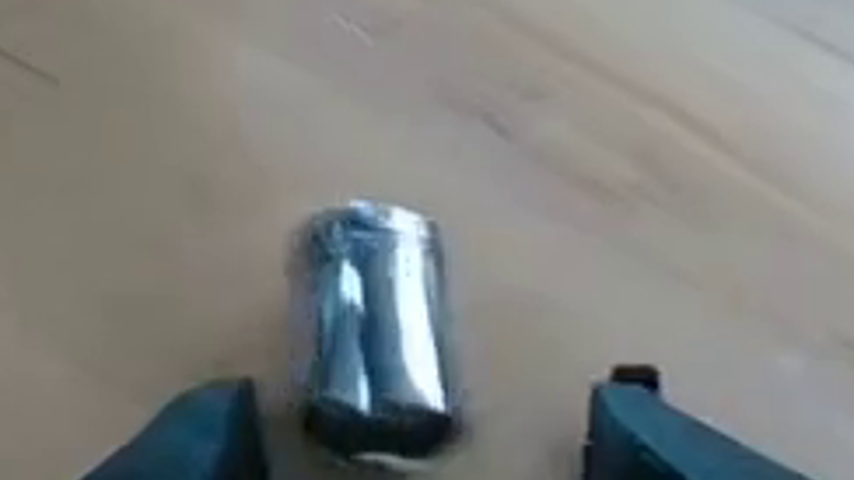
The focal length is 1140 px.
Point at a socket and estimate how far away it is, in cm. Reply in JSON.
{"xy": [369, 334], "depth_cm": 10.5}
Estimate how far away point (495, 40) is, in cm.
13.8
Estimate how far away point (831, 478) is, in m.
0.110
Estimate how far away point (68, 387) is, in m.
0.113
